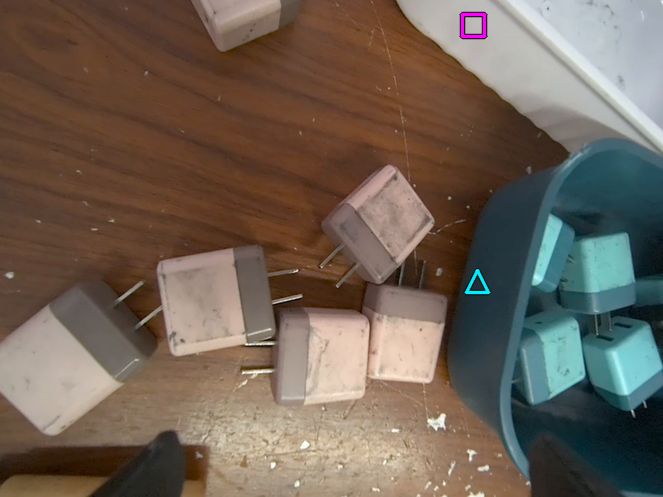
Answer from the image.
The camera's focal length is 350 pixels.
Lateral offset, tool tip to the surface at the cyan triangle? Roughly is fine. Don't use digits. Seven centimetres right.
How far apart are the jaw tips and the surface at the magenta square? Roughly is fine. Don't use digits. Eighteen centimetres.
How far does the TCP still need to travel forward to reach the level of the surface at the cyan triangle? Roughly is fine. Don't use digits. Nine centimetres.
